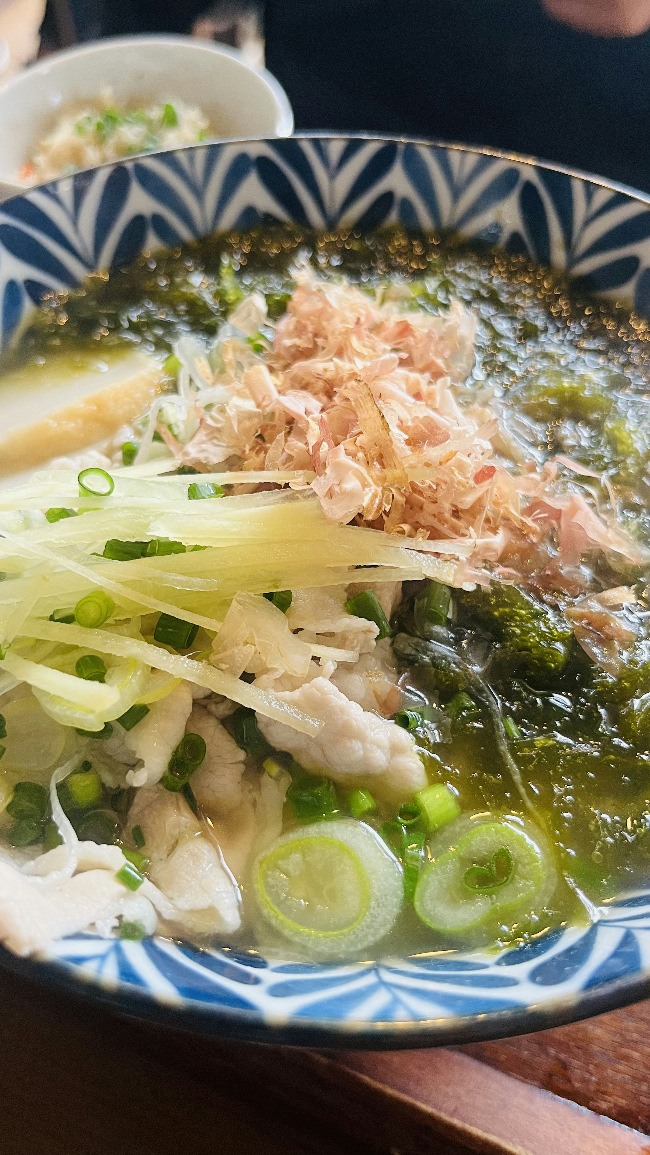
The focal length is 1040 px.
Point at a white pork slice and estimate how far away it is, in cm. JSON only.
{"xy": [348, 743], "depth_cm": 19.2}
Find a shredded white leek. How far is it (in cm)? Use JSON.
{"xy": [178, 669], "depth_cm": 19.0}
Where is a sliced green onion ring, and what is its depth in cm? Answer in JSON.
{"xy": [330, 887], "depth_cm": 18.6}
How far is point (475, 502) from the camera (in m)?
0.21
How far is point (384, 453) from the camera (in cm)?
21.0
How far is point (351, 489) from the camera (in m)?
0.20
